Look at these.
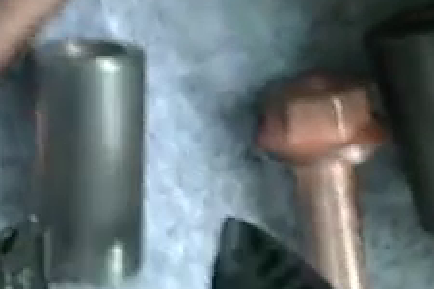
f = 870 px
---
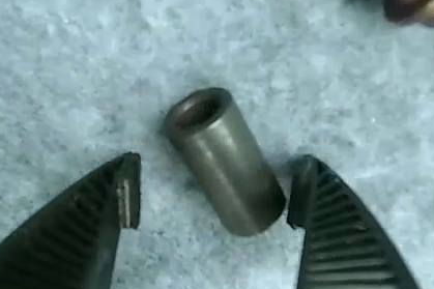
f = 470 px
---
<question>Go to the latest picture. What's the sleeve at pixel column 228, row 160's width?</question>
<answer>1.7 centimetres</answer>
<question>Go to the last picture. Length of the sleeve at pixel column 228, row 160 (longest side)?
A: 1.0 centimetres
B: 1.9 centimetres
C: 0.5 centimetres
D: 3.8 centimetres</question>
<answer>D</answer>
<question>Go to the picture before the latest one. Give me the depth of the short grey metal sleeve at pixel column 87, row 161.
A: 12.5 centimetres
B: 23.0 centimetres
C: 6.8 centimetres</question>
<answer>A</answer>
